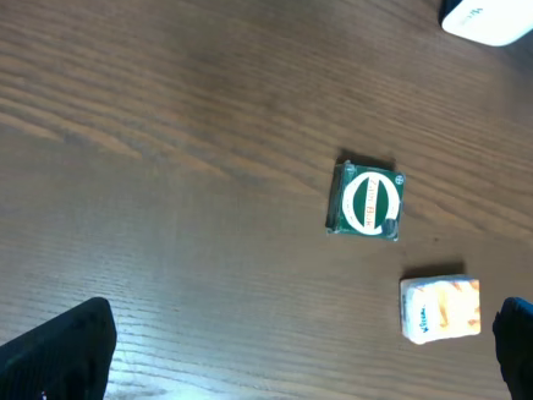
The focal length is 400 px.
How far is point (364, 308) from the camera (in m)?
0.38
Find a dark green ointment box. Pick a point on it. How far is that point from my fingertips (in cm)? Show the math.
Where the fingertips would meet: pixel (297, 321), depth ≈ 9.5 cm
Dark green ointment box: pixel (367, 187), depth ≈ 36.0 cm
Forward = object depth - fingertip depth = 36.0 - 9.5 = 26.5 cm
Right of the fingertips ≈ 6.0 cm
Down from the fingertips ≈ -2.8 cm
Total distance = sqrt(forward^2 + right^2 + down^2) = sqrt(26.5^2 + 6.0^2 + (-2.8)^2) = 27.3 cm
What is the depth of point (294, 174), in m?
0.37
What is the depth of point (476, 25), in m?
0.40
